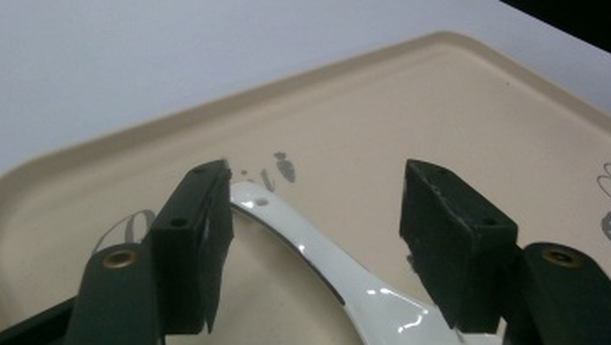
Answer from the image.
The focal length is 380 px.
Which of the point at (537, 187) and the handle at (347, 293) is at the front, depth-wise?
The handle at (347, 293).

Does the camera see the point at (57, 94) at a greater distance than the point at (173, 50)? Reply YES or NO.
NO.

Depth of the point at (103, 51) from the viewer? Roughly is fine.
About 8 inches.

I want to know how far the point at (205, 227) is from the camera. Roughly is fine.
About 3 inches.

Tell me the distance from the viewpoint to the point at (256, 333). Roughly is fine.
About 5 inches.

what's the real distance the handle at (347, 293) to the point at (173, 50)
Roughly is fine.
About 7 inches.

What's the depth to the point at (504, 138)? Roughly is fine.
About 10 inches.

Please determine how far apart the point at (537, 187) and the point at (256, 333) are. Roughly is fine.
About 8 inches.

